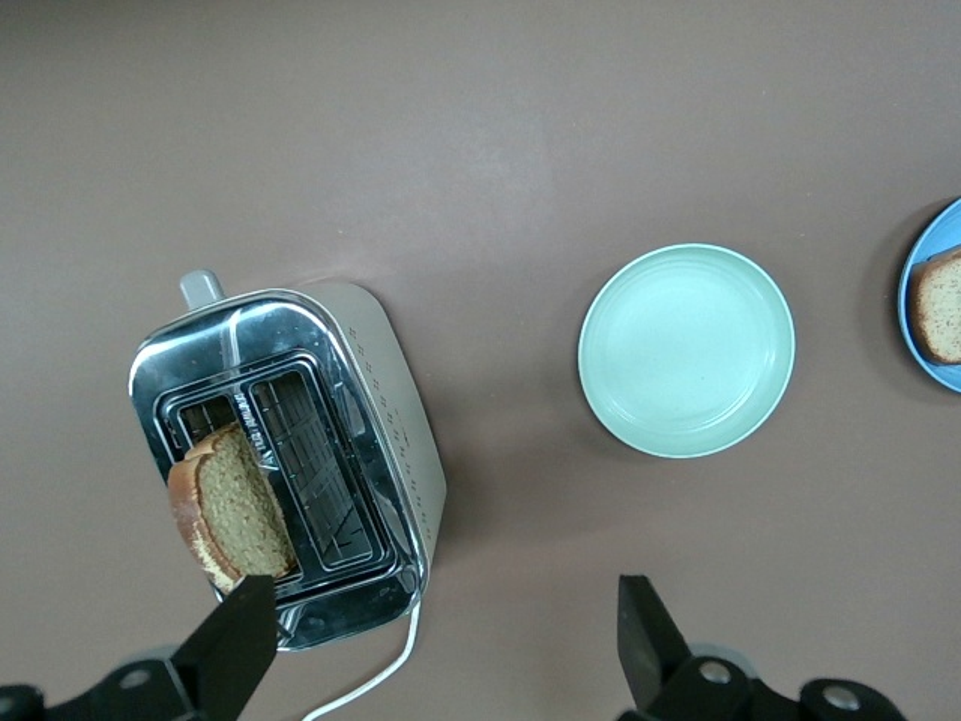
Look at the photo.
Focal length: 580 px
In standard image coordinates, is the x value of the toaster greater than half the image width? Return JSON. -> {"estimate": "no"}
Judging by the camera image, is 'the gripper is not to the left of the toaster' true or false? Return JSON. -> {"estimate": "true"}
